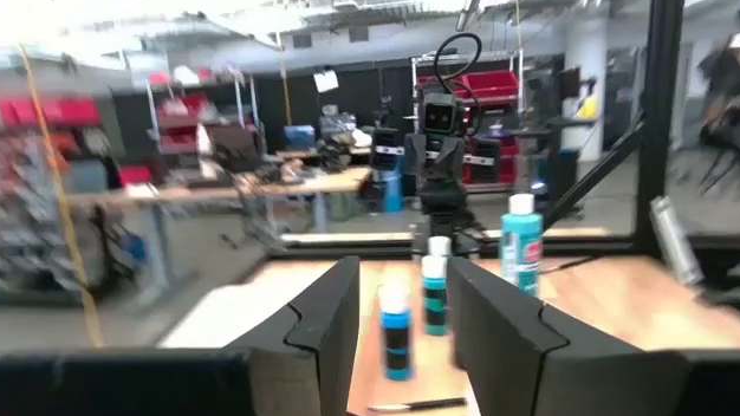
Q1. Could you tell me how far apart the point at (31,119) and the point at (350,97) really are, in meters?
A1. The point at (350,97) lies at a distance from the point at (31,119) of about 3.089 meters.

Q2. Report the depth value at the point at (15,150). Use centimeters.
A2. The z-distance from the camera to the point at (15,150) is 243.0 centimeters.

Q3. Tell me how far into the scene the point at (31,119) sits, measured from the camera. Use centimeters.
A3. Measured from the camera, the point at (31,119) is 241.4 centimeters away.

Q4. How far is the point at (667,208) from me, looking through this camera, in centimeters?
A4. In this image, the depth of the point at (667,208) is roughly 65.1 centimeters.

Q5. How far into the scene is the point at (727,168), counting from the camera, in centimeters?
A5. The estimated depth of the point at (727,168) from the camera is 404.0 centimeters.

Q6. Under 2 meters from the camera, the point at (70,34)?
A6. no

